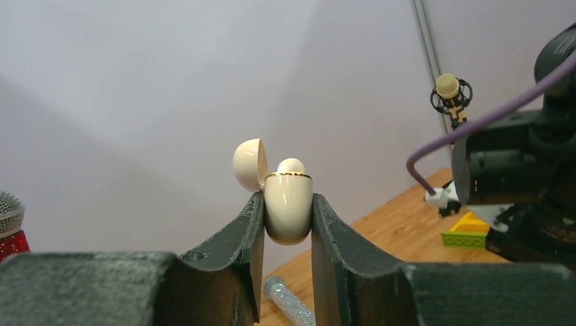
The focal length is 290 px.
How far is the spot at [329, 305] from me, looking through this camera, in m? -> 0.079
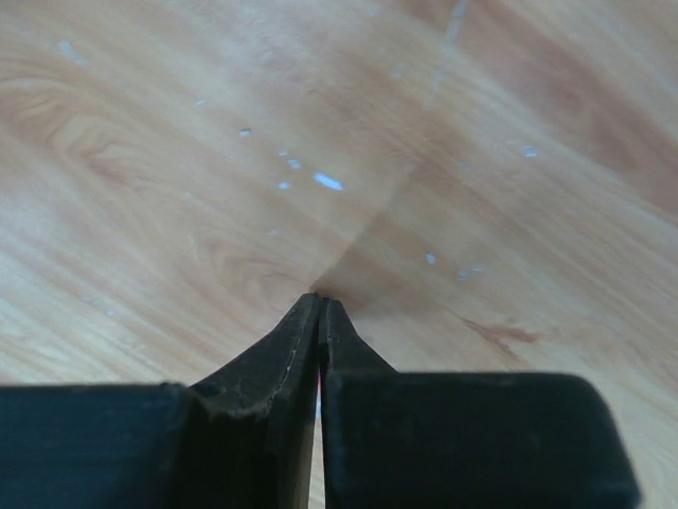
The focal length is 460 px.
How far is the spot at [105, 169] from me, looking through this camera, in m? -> 0.139
